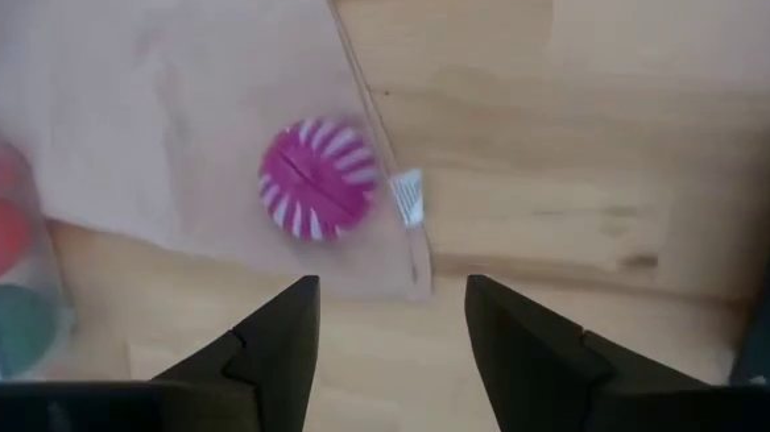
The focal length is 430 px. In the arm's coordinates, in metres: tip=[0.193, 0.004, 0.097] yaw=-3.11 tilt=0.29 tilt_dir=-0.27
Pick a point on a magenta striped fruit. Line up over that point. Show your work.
Magenta striped fruit: at (319, 178)
Where the gripper would land: (442, 200)
Gap right in the image ≈ -0.052 m
Gap up in the image ≈ 0.013 m
Image right, in the arm's axes = (cos(yaw), sin(yaw)) = (cos(-3.11), sin(-3.11)) = (-1.000, -0.032)
Image up, in the arm's axes = (-sin(yaw), cos(yaw)) = (0.032, -1.000)
Move = gap right · image right + gap up · image up = -0.052 · (-1.000, -0.032) + 0.013 · (0.032, -1.000) = (0.052, -0.011) m
Goal = tip + move = (0.193, 0.004) + (0.052, -0.011) = (0.245, -0.007) m
Length of the move = √(0.052² + (-0.011)²) = 0.053 m
Lined up to begin with (within 0.02 m)? 0.053 ≥ 0.02, so no
